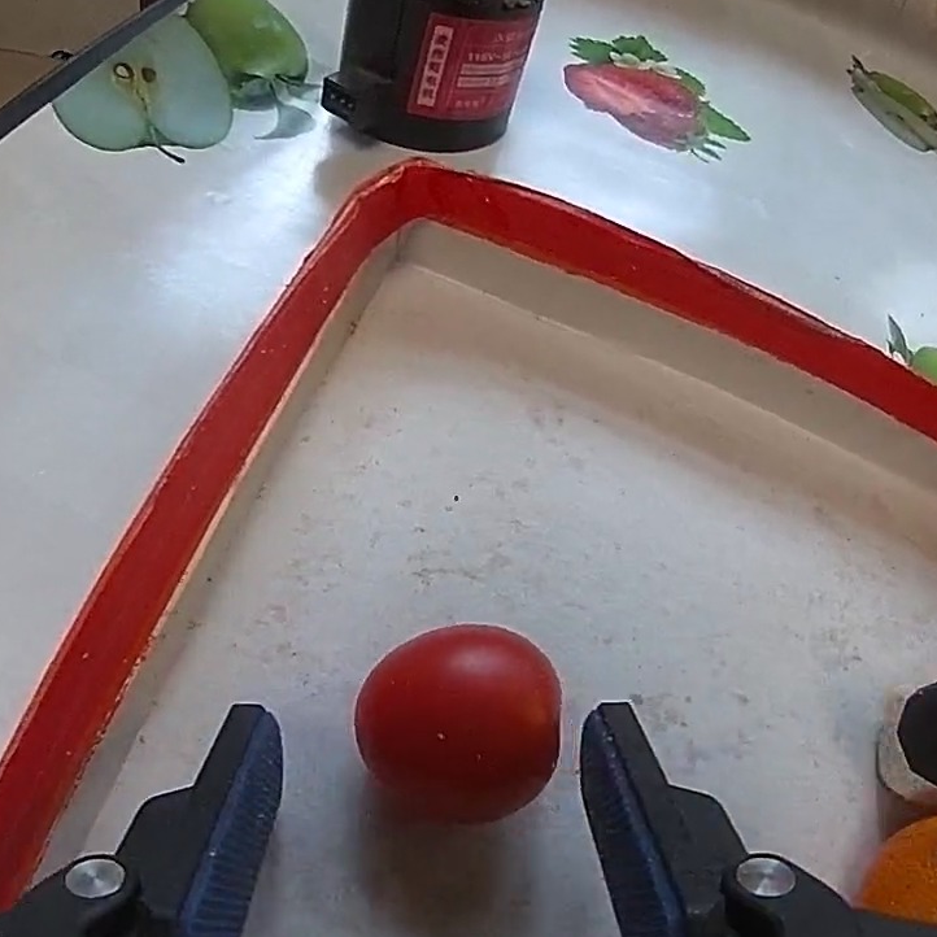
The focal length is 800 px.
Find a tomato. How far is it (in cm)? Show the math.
Position in the image: (458, 722)
Edge pixels: (352, 726), (561, 726)
Apparent span = 561 - 352 = 209 px
Actual span: about 3.2 cm
Distance from the camera = focal length * actual span / apparent span = 800 * 3.2 / 209 = 12.2 cm
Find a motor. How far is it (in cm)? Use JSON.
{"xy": [454, 38], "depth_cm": 19.2}
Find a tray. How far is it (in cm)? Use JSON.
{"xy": [158, 523], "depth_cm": 12.1}
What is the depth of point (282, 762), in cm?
12.4
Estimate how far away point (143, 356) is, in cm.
16.7
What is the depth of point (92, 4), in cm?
131.4
